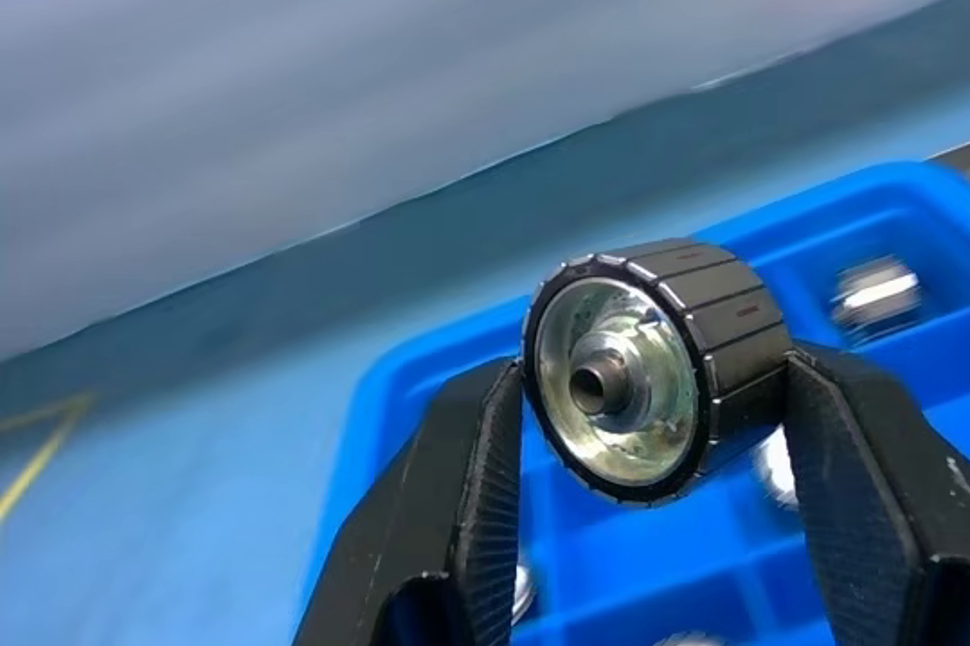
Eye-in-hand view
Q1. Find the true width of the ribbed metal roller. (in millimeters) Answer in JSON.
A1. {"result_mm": 39}

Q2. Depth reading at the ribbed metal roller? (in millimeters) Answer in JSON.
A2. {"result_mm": 94}

